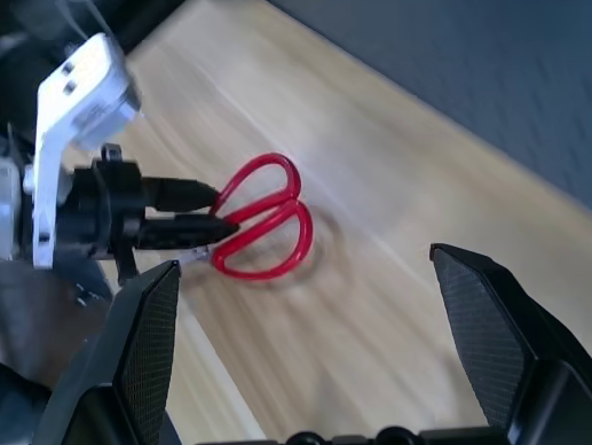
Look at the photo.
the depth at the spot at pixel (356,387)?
~27.3 centimetres

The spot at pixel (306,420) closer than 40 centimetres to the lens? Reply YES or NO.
YES

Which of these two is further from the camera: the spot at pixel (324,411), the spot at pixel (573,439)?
the spot at pixel (324,411)

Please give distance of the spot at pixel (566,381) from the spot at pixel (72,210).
~25.8 centimetres

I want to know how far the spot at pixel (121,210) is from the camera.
~27.1 centimetres

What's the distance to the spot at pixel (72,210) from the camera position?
~26.1 centimetres

